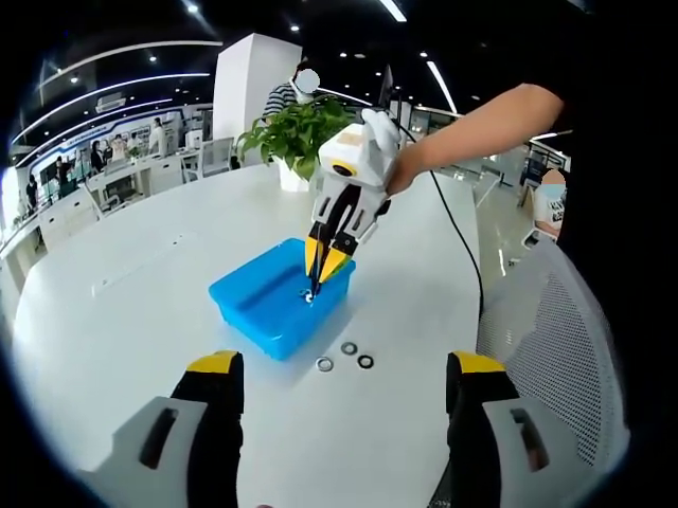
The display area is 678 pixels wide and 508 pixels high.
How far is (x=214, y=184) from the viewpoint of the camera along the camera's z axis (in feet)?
2.672

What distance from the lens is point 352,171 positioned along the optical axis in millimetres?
217

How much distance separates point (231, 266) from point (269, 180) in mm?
630

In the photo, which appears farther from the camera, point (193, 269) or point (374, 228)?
point (193, 269)

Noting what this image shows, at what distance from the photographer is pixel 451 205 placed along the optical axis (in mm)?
804

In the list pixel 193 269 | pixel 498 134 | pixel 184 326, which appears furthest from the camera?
pixel 193 269

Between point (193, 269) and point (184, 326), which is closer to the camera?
point (184, 326)

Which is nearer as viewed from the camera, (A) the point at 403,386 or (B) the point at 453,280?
(A) the point at 403,386

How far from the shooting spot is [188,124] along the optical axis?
3.739 meters

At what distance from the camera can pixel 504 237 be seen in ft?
8.405

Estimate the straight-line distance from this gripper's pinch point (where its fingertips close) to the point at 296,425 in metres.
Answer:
0.124

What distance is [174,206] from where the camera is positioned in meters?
0.590

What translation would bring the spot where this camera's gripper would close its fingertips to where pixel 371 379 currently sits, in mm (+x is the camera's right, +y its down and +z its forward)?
(27, 77, 102)

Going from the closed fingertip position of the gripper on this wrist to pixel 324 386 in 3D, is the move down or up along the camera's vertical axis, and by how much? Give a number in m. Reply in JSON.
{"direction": "down", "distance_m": 0.080}

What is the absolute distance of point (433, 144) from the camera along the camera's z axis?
0.253 metres

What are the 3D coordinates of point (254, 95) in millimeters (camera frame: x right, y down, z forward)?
(-1235, -2232, 2364)

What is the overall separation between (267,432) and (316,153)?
2.192ft

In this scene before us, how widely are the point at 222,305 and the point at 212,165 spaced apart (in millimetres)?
2581

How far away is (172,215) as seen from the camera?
20.99 inches

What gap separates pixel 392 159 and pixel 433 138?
9.2 centimetres

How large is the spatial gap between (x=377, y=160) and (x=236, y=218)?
449 mm

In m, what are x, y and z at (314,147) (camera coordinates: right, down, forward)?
(-0.087, -0.325, 0.616)

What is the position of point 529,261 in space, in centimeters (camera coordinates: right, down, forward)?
(30.3, 1.1, 27.1)

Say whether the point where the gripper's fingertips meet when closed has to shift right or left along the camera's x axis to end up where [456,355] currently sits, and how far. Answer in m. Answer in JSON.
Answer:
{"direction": "right", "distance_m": 0.054}

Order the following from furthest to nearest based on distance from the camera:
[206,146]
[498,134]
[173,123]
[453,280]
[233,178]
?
[173,123] → [206,146] → [233,178] → [453,280] → [498,134]

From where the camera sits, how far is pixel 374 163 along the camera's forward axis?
0.682 ft

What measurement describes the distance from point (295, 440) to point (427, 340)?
204 mm
